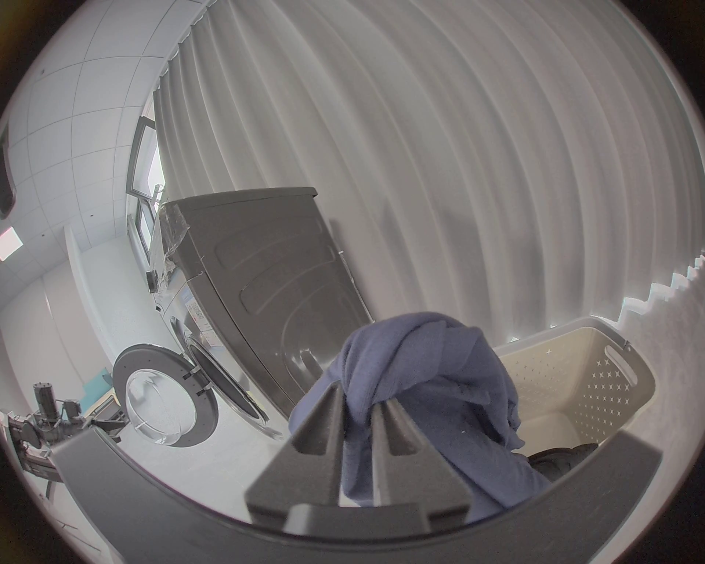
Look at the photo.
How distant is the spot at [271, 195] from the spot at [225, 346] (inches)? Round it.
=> 12 inches
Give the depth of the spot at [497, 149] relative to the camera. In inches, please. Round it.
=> 16 inches
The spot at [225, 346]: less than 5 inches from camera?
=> no
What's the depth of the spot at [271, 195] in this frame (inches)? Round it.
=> 15 inches
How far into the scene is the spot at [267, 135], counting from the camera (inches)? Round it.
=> 25 inches
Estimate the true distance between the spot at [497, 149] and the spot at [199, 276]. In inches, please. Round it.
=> 30 inches
